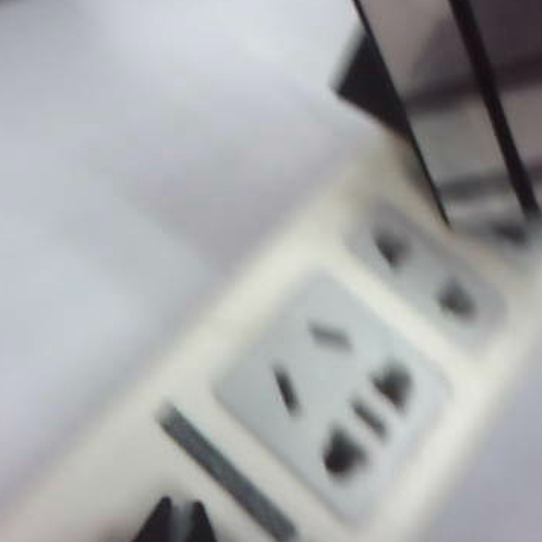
(1) Tell me the sideways distance I'd have to cover to line up with the power strip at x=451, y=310. Tell me briefly.
Solution: Roughly 5.0cm right for the power strip.
(2) How far must I push the gripper forward so the fingertips line up with the power strip? Tell me briefly.
Solution: Something like 5.1cm.
